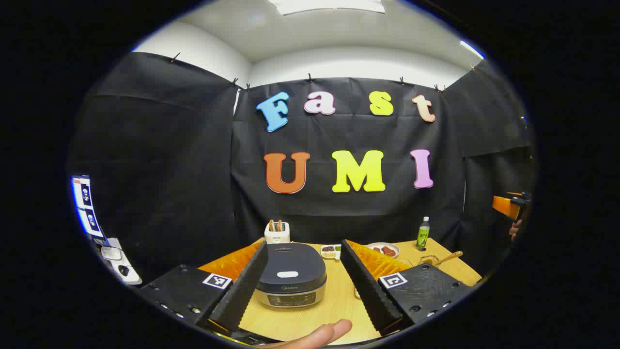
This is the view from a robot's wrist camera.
* **camera range to point [370, 284]:** 67 mm
* **point [222, 181] distance to camera:** 943 mm
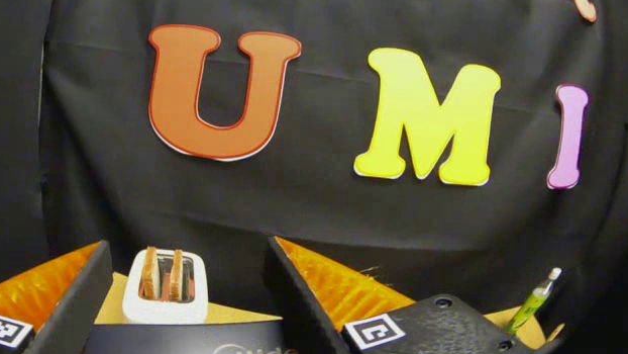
* **camera range to point [221, 291]:** 728 mm
* **point [437, 223] distance to camera:** 724 mm
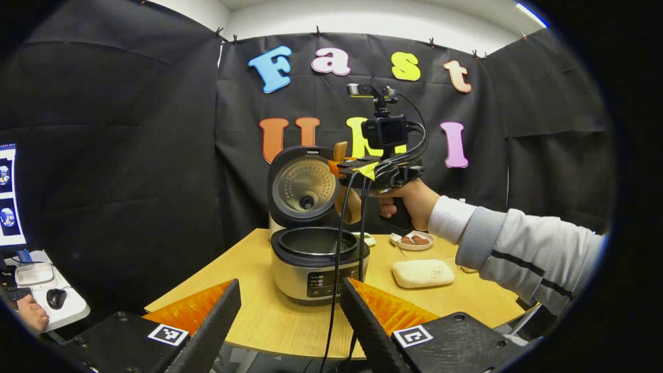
* **camera range to point [188, 100]:** 832 mm
* **point [357, 73] distance to camera:** 1095 mm
